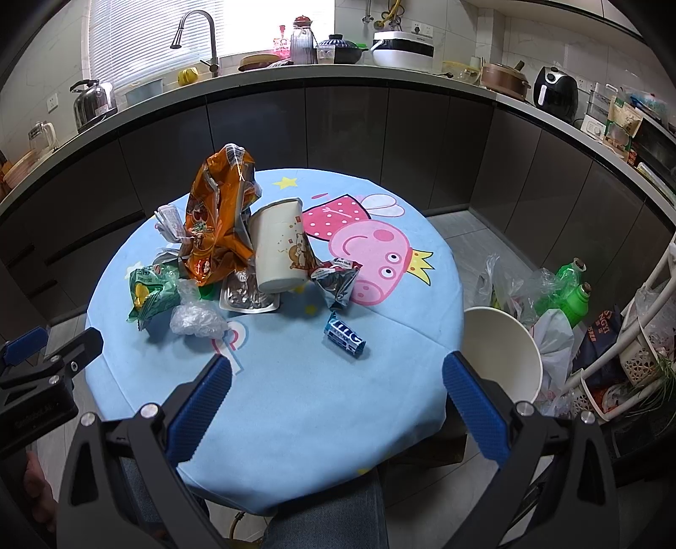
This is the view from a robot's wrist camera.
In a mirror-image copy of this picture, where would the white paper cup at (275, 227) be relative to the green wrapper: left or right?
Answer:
Left
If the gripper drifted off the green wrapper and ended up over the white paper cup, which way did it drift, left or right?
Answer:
Right
